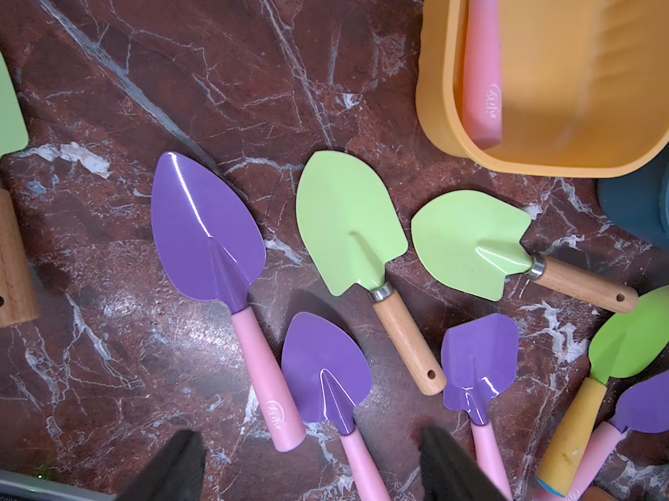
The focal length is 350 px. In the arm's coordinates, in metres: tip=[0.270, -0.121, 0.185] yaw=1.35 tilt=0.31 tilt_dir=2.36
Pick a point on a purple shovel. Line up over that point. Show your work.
Purple shovel: pixel (206, 234)
Where the gripper would land: (271, 272)
Error right in the picture: about -0.044 m
Error up in the picture: about 0.030 m
Picture right, in the arm's axes = (cos(yaw), sin(yaw)) = (cos(1.35), sin(1.35)) = (0.219, 0.976)
Picture up, in the arm's axes = (-sin(yaw), cos(yaw)) = (-0.976, 0.219)
Move = error right * picture right + error up * picture up = -0.044 * (0.219, 0.976) + 0.030 * (-0.976, 0.219) = (-0.039, -0.036) m
Goal = tip + move = (0.270, -0.121) + (-0.039, -0.036) = (0.231, -0.157) m
Length of the move = sqrt((-0.039)^2 + (-0.036)^2) = 0.053 m
Lined up already (within 0.02 m)? 0.053 >= 0.02, so no
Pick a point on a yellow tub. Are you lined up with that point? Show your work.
Yellow tub: pixel (604, 10)
Where the gripper would land: (271, 272)
Error right in the picture: about 0.246 m
Error up in the picture: about 0.176 m
Picture right, in the arm's axes = (cos(yaw), sin(yaw)) = (cos(1.35), sin(1.35)) = (0.219, 0.976)
Picture up, in the arm's axes = (-sin(yaw), cos(yaw)) = (-0.976, 0.219)
Move = error right * picture right + error up * picture up = 0.246 * (0.219, 0.976) + 0.176 * (-0.976, 0.219) = (-0.118, 0.279) m
Goal = tip + move = (0.270, -0.121) + (-0.118, 0.279) = (0.152, 0.158) m
Length of the move = sqrt((-0.118)^2 + 0.279^2) = 0.303 m
Lined up (within 0.02 m)? 0.303 >= 0.02, so no
